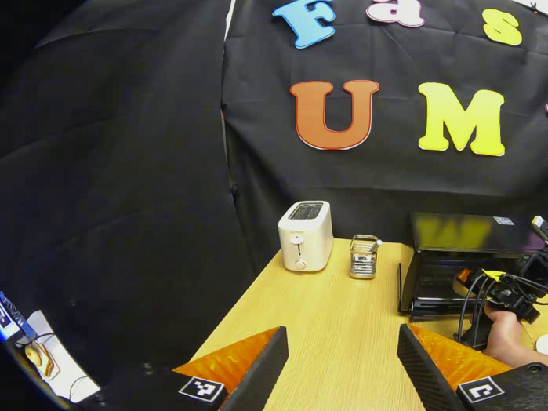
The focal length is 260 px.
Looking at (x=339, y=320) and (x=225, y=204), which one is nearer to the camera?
(x=339, y=320)

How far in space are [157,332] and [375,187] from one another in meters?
1.008

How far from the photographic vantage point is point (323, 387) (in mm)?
316

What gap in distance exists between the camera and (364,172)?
0.840 metres

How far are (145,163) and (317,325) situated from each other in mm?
694

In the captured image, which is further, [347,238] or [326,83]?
[347,238]

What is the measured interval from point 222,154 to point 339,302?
73.9 cm

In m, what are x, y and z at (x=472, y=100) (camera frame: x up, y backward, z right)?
(0.458, -0.606, 0.651)

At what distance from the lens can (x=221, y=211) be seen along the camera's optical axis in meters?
0.996

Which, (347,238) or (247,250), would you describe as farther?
(247,250)

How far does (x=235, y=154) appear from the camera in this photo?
98.8 cm

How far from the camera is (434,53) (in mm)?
613

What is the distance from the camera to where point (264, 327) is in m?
0.486

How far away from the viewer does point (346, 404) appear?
27.0 cm

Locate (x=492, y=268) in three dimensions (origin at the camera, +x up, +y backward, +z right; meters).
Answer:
(-0.136, -0.329, 0.410)

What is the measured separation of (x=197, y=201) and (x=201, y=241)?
0.169 metres

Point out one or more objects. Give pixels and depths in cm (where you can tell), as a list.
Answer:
- tabletop [335, 343]: 41.2 cm
- small glass jar [364, 256]
- toaster [305, 234]: 63.8 cm

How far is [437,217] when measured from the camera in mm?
517
